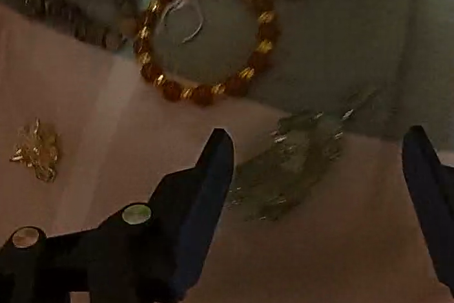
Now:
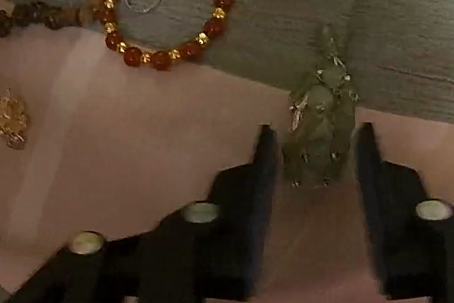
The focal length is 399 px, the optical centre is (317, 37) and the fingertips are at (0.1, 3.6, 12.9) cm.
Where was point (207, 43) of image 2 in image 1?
[252, 77]
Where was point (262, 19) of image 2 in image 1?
[310, 51]
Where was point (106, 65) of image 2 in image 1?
[143, 99]
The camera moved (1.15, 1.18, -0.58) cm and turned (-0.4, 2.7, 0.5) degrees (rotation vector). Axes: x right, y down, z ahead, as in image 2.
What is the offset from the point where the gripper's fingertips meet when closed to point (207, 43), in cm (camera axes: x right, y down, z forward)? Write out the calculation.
Match in image 1: (252, 77)
Lens distortion: small
Corrected for the turn = (252, 77) rotated by (0.4, -2.7, -0.5) degrees = (233, 75)
Parallax in y = 75 - 43 = 32 px
Pixels from centre = 75 - 37 = 38 px
Depth = (focal length · move down - pixels from centre · move ahead) / parallax = (399 · 1.18 - 38 · (-0.58)) / 32 = (470.82 - (-22.04)) / 32 = 492.86 / 32 = 15.4 cm
Right of the camera ≈ -4.4 cm
Down from the camera ≈ 0.3 cm
Offset = (right, down, depth) - fingertips = (-4.4, 0.3, 15.4) - (0.1, 3.6, 12.9) = (-4.5, -3.3, 2.5) cm
Between the fingers? no
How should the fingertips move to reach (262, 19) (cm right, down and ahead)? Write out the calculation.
Match in image 1: (310, 51)
Lens distortion: small
Corrected for the turn = (310, 51) rotated by (0.4, -2.7, -0.5) degrees = (291, 48)
Parallax in x = 291 - 262 = 29 px
Pixels from centre = 291 - 317 = -26 px
Depth = (focal length · move right - pixels from centre · move ahead) / parallax = (399 · 1.15 - (-26) · (-0.58)) / 29 = (458.85 - 15.08) / 29 = 443.77 / 29 = 15.3 cm
Right of the camera = (x - centre x) · depth / focal length = (262 - 317) · 15.3 / 399 = -2.1 cm
Down from the camera = (y - centre y) · depth / focal length = (19 - 37) · 15.3 / 399 = -0.7 cm
Offset = (right, down, depth) - fingertips = (-2.1, -0.7, 15.3) - (0.1, 3.6, 12.9) = (-2.2, -4.3, 2.4) cm
Between the fingers? no
